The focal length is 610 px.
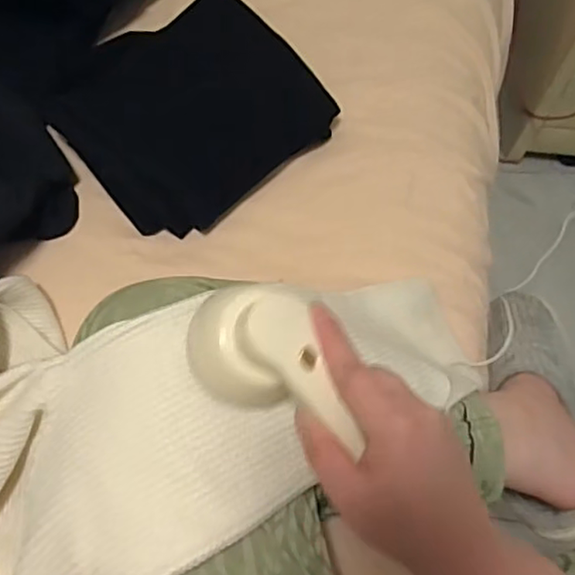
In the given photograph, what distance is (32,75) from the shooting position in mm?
715

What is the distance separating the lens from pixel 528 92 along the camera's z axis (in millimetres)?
1145

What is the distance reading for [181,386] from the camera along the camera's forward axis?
395 mm

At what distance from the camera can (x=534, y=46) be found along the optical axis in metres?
1.09

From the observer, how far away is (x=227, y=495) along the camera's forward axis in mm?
383

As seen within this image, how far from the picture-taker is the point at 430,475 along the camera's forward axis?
12.67 inches

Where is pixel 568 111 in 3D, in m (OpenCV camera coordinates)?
(0.486, -0.307, 1.066)

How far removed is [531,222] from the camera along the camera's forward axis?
1208mm

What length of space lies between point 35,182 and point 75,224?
0.08 metres

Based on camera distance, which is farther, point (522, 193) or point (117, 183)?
point (522, 193)

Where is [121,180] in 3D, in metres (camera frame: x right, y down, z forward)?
(-0.180, -0.116, 0.648)

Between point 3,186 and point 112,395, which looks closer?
point 112,395

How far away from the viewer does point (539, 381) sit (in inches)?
24.82

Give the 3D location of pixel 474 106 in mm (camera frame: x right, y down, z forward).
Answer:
(234, -228, 770)

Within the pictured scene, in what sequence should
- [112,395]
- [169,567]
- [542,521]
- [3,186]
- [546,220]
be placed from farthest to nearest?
1. [546,220]
2. [542,521]
3. [3,186]
4. [112,395]
5. [169,567]

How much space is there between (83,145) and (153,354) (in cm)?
35.3

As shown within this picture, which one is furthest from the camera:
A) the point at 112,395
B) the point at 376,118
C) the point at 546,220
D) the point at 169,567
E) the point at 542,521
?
the point at 546,220

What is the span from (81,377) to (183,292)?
0.09 metres

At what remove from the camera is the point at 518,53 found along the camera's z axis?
1.14 metres

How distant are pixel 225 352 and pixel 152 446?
0.249ft

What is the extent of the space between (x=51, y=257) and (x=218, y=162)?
20.8 centimetres

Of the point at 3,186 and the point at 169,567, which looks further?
the point at 3,186

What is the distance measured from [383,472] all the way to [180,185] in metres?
0.41
